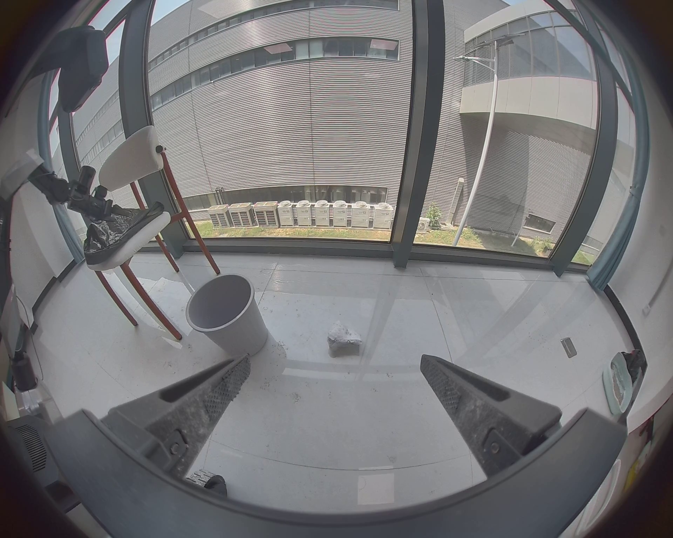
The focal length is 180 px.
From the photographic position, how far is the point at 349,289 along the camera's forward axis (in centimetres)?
82.5

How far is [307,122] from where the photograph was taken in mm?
661

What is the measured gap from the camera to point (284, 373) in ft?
1.792

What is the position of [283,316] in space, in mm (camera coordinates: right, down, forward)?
(-211, 190, 716)

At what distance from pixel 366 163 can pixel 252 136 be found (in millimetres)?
557

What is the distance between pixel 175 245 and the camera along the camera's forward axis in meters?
0.978

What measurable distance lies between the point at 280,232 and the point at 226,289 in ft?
1.777

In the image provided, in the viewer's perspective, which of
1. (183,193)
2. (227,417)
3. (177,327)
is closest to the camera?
(227,417)

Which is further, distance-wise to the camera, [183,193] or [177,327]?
[183,193]

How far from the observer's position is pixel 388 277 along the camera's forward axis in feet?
2.883

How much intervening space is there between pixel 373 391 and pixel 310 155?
979 mm

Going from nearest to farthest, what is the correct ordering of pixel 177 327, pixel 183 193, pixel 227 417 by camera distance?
pixel 227 417 < pixel 177 327 < pixel 183 193

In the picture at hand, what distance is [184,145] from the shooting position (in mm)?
695

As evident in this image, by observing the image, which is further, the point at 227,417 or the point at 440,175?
the point at 440,175

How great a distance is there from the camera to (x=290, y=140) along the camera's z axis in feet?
2.346

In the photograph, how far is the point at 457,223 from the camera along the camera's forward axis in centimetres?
89.4

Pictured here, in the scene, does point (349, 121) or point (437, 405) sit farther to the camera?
point (349, 121)

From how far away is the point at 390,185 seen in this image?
0.818 meters

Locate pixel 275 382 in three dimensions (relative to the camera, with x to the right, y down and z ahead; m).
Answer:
(-0.196, 0.366, 0.520)

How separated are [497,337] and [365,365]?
1.956 ft

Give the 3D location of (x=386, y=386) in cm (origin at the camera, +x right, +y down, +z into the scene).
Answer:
(16.4, 37.2, 50.9)

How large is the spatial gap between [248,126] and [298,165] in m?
0.310

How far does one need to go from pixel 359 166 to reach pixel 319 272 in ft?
1.804
